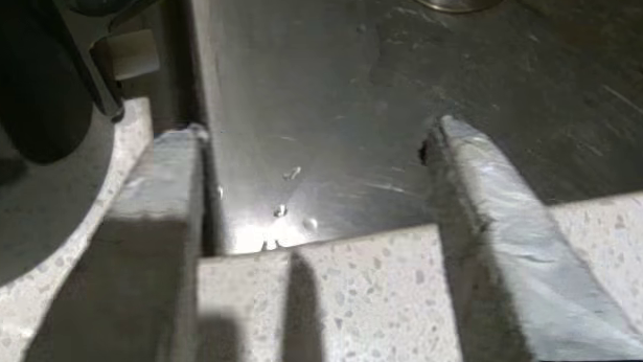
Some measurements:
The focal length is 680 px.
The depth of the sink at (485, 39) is 0.567 m.
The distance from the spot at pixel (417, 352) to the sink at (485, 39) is 0.361 m.
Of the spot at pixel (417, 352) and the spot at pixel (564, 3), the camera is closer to the spot at pixel (417, 352).
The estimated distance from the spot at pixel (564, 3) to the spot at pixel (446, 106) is 0.141 m.
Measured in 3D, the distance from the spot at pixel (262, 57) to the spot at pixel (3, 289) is 0.318 m.
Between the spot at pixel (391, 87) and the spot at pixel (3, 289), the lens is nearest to the spot at pixel (3, 289).
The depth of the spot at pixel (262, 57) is 0.533 m.
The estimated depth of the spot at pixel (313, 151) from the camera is 0.522 m.
